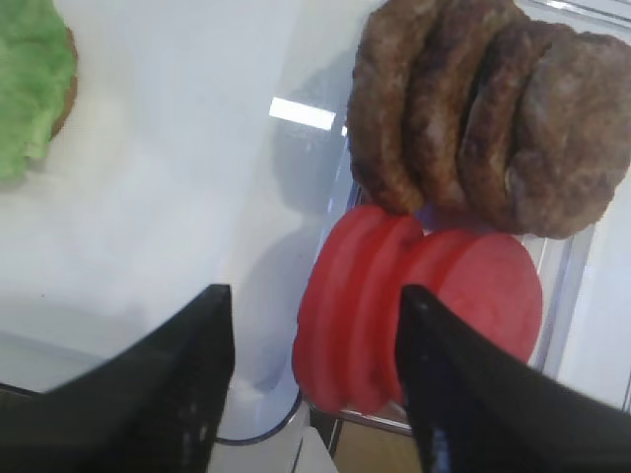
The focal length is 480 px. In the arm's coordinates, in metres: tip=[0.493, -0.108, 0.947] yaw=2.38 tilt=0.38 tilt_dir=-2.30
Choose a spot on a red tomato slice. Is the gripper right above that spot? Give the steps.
Red tomato slice: pixel (336, 260)
Where the gripper would land: (317, 295)
Offset right in the picture ≈ 0.007 m
Offset up in the picture ≈ 0.012 m
Picture right, in the arm's axes = (cos(yaw), sin(yaw)) = (cos(2.38), sin(2.38)) = (-0.724, 0.690)
Picture up, in the arm's axes = (-sin(yaw), cos(yaw)) = (-0.690, -0.724)
Move = offset right × picture right + offset up × picture up = 0.007 × (-0.724, 0.690) + 0.012 × (-0.690, -0.724) = (-0.013, -0.004) m
Target = tip + move = (0.493, -0.108) + (-0.013, -0.004) = (0.480, -0.112) m
Length of the move = √((-0.013)² + (-0.004)²) = 0.014 m
Lined up (within 0.02 m)? 0.014 < 0.02, so yes
